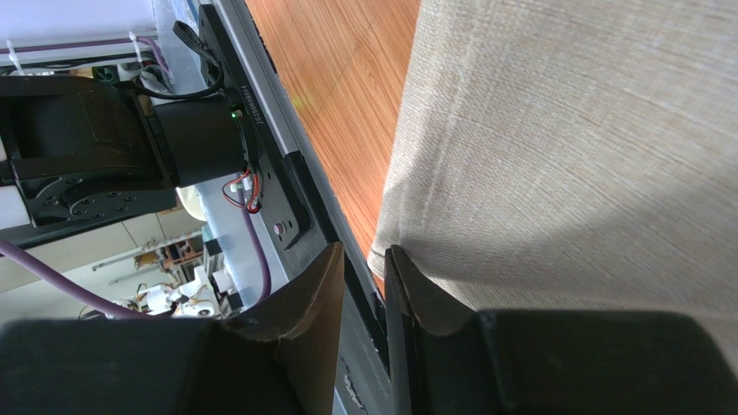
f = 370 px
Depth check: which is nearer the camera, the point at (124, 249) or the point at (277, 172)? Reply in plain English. In the comparison between the point at (124, 249) and the point at (277, 172), the closer to the camera is the point at (277, 172).
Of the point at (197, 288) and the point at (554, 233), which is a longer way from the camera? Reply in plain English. Comparing how far the point at (197, 288) and the point at (554, 233) are from the camera, the farther is the point at (197, 288).
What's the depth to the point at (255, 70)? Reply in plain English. The distance between the lens and the point at (255, 70) is 26.9cm.
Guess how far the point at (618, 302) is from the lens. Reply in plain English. The point at (618, 302) has a depth from the camera of 9.3cm.
